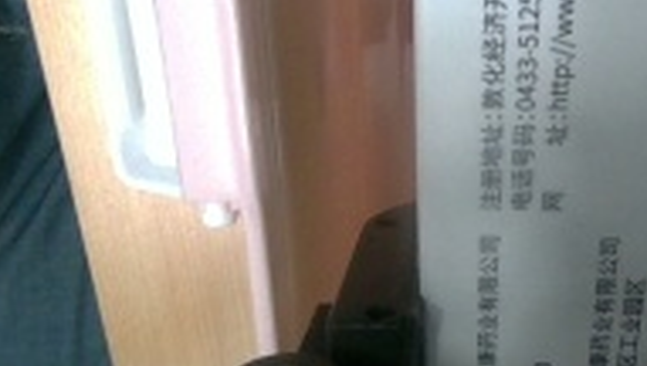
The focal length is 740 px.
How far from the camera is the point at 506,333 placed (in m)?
0.080

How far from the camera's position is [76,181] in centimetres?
25.7

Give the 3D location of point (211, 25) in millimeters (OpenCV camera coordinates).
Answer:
(-14, -21, 105)

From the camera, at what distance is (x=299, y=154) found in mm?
123

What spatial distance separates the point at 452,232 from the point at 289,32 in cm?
5.4

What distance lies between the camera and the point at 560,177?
0.073 meters

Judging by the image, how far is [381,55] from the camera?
22.1 cm

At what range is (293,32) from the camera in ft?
0.400

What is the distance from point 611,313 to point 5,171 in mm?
269

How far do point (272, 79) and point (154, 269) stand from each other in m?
0.168

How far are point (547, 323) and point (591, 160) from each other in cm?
1.9

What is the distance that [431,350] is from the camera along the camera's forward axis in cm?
8.2

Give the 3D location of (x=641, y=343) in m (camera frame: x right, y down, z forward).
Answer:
(0.036, 0.018, 0.077)

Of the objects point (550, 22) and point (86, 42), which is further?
point (86, 42)

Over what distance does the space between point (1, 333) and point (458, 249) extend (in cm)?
29.6

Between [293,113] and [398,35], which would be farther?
[398,35]

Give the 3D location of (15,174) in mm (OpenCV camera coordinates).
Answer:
(-113, -2, 303)

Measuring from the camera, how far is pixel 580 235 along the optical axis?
7.4 cm

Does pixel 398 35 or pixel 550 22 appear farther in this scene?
pixel 398 35

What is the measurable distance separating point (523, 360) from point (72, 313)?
0.275 meters

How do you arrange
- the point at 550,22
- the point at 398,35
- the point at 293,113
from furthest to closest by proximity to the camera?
the point at 398,35 > the point at 293,113 > the point at 550,22

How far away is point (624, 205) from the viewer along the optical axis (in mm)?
72

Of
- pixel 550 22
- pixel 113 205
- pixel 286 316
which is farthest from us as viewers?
pixel 113 205
